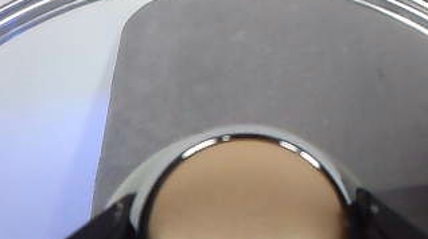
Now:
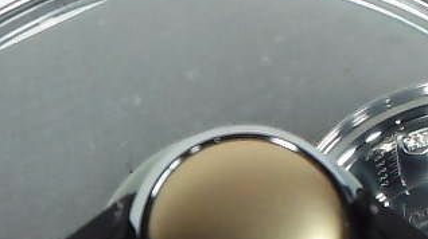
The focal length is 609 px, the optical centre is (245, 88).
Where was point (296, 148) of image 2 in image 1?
moved
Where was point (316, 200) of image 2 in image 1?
moved
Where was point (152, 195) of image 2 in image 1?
moved
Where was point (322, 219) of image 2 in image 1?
moved
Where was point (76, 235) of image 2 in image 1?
on the gripper
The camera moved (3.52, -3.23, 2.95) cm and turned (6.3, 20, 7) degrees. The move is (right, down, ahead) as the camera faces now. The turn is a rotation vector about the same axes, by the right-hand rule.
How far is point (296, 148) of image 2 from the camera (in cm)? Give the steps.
Same point in image 1: it moved, so can't triangulate
Depth ≈ 11.7 cm
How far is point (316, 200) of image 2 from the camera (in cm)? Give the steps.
Same point in image 1: it moved, so can't triangulate
Depth ≈ 11.2 cm
